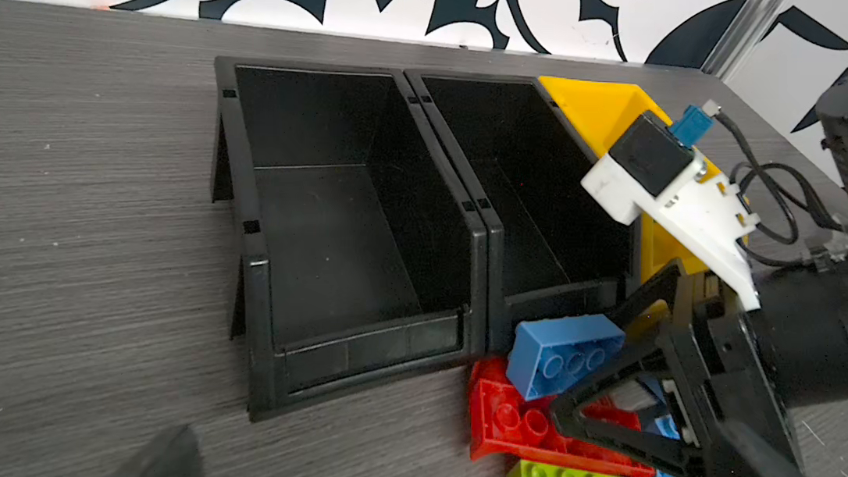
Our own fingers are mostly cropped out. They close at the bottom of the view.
Does the blue lego at (561,350) appear on the right-hand side relative to the gripper? Answer yes or no.
Yes.

How far is the blue lego at (561,350) in front of your fingers, counting only the gripper's forward direction? Use millimetres. Just the number.
150

